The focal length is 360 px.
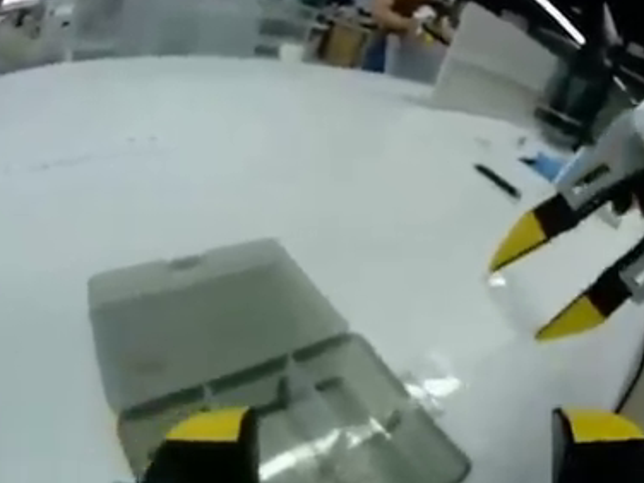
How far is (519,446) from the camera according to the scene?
8.75 inches

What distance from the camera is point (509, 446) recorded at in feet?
0.73

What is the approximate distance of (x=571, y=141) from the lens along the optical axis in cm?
159.7

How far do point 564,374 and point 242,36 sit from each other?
4.127 feet

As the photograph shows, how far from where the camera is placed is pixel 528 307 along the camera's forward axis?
36.8 centimetres

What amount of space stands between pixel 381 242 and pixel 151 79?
2.150 feet

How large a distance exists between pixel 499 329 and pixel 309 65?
1.05 m

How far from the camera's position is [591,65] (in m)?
1.54

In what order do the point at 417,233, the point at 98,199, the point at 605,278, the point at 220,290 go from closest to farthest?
the point at 605,278 → the point at 220,290 → the point at 98,199 → the point at 417,233

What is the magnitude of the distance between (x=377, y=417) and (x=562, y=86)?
7.423 ft

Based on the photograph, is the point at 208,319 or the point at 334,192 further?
the point at 334,192

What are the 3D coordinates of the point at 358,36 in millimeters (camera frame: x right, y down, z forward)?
(301, -2267, 3579)

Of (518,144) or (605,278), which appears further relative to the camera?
(518,144)

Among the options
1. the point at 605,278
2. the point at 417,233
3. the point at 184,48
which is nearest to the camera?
the point at 605,278

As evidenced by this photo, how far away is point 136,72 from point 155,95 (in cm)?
20.2

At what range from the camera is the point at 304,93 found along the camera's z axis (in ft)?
2.68

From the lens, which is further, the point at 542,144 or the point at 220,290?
the point at 542,144

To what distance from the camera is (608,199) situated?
16.1 cm

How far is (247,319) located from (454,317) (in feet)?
0.64

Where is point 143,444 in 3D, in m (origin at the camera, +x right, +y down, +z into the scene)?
(-0.104, 0.105, 0.158)

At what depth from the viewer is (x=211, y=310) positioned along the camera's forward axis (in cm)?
26.3

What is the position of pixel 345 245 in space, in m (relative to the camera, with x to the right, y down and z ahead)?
(0.024, 0.004, 0.383)

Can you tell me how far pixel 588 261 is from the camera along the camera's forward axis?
1.664ft
